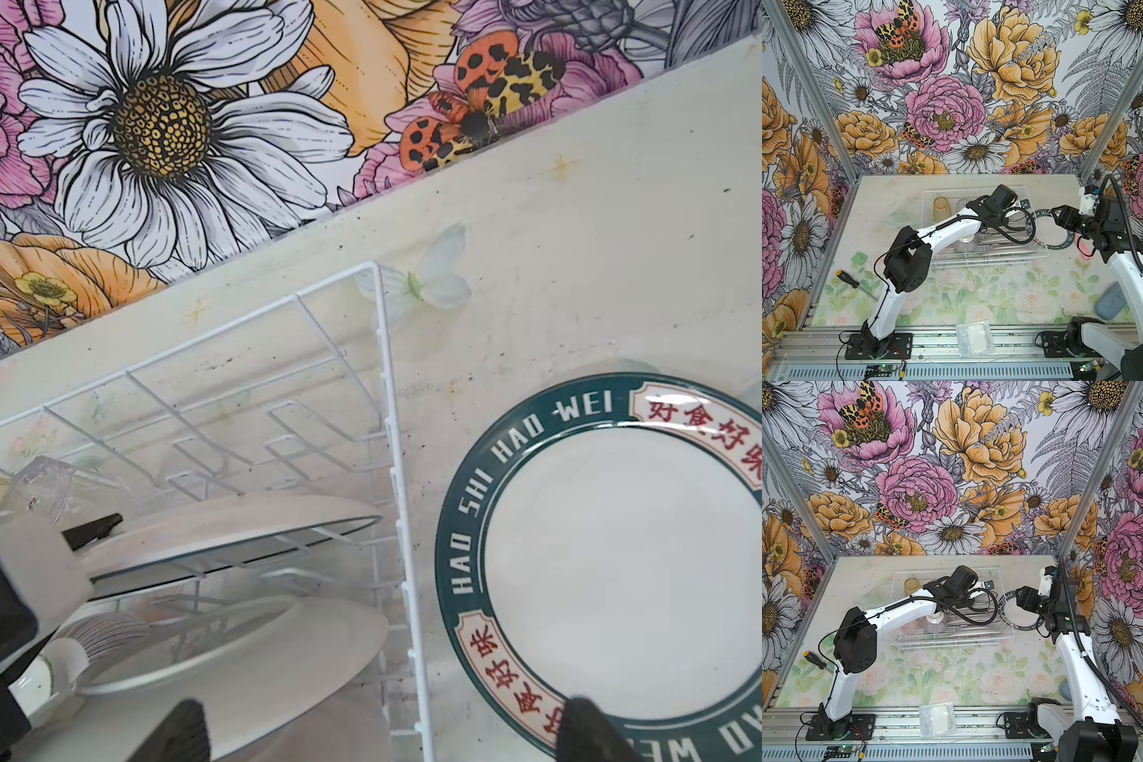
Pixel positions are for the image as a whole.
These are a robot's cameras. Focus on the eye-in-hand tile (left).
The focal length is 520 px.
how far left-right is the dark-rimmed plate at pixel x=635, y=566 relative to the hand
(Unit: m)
Right by 0.139 m.
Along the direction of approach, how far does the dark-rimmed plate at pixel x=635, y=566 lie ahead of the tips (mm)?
Around 157 mm.
